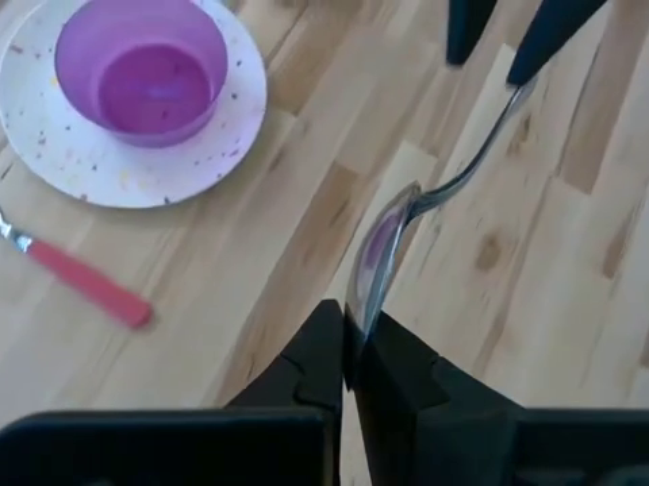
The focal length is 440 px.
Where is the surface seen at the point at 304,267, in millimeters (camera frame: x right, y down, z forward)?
(-15, 19, 332)

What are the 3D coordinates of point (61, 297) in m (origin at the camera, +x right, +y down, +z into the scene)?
(-0.182, 0.038, 0.296)

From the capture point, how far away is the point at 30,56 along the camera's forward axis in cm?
32.8

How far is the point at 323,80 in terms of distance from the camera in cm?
37.5

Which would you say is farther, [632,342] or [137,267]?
[632,342]

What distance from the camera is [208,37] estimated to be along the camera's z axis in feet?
1.131

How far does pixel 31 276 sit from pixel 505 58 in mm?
435

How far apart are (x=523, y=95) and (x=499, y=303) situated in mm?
196

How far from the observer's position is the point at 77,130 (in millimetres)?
326

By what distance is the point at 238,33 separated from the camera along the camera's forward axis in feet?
1.188

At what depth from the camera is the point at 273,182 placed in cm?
34.5

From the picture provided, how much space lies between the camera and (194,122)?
32.3cm

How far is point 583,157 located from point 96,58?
42.0 centimetres

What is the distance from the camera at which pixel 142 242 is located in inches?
12.46

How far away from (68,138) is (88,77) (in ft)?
0.160

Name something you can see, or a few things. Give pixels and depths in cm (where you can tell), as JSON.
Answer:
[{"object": "purple bowl", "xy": [142, 68], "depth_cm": 34.2}, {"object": "pink-handled fork", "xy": [39, 257], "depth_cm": 30.0}, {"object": "silver spoon", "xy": [448, 188]}, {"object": "round white plate", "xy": [233, 135], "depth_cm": 34.1}]

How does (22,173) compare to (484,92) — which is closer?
(22,173)
